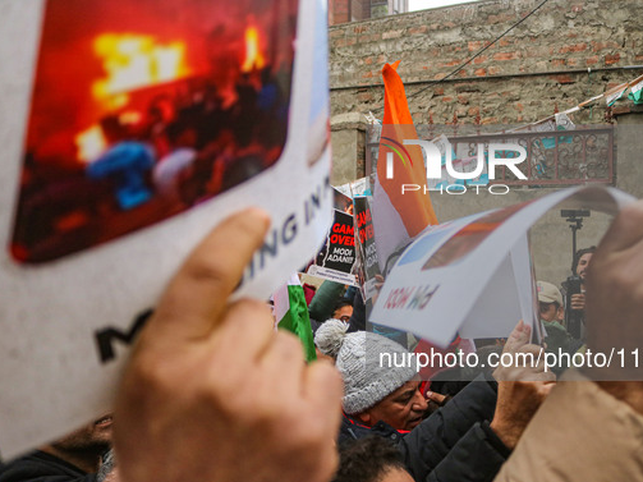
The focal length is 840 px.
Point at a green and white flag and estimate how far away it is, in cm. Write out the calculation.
Pixel: (294, 315)
Edges: (285, 284), (309, 361)
Size in pixels = √((309 - 285)² + (361 - 284)²) = 81 px
Physical size ≈ 27.7 cm
Depth = focal length × physical size / size in pixels = 840 × 27.7 / 81 = 287.3 cm
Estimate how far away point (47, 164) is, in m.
0.79
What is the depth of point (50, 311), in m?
0.80
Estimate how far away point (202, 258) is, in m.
0.85
